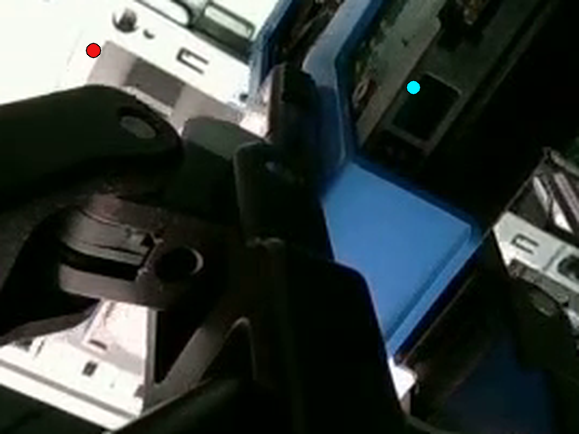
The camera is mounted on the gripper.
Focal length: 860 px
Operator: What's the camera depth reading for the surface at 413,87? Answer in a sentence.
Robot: Along the camera's viewing axis, the surface at 413,87 is 13.2cm out.
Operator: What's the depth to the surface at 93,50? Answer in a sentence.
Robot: The surface at 93,50 sits 47.9cm from the camera.
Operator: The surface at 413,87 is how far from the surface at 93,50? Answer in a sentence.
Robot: The actual distance between the surface at 93,50 and the surface at 413,87 is close to 37.7cm.
